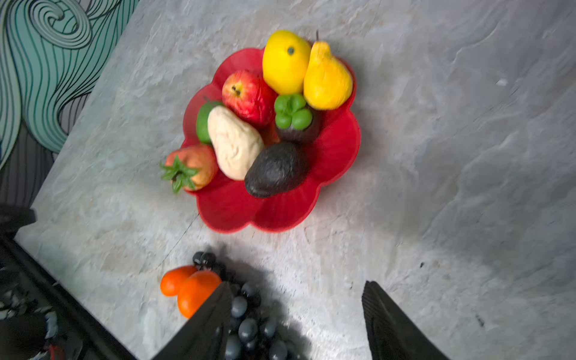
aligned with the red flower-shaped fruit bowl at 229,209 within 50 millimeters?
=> No
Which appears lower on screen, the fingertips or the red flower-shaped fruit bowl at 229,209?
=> The fingertips
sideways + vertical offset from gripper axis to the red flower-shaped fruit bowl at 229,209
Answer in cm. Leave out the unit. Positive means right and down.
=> -8.3, 6.3
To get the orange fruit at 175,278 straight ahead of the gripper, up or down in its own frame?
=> down
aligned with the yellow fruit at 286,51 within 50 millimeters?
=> No
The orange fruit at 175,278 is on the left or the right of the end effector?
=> left
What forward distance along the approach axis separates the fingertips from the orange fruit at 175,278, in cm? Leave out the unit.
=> 10.7
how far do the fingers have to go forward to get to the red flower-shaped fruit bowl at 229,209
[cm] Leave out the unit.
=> 15.3
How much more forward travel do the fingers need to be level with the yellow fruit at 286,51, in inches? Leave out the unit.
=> 7.3
